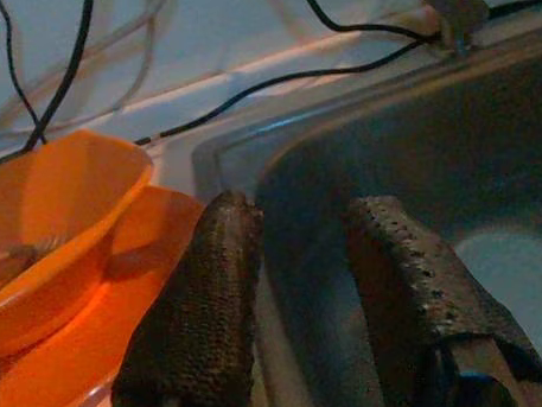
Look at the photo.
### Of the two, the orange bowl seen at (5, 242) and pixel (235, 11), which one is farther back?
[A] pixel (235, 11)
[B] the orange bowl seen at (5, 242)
A

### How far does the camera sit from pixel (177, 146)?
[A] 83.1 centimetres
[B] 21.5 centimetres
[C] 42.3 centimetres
C

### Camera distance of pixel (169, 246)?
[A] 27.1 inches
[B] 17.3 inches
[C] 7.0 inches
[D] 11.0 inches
D

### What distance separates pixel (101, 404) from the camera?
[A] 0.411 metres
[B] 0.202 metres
B

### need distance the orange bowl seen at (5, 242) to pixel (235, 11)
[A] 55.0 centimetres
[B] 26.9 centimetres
B

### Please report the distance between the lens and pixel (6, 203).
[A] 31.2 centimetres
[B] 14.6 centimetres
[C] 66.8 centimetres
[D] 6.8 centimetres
A

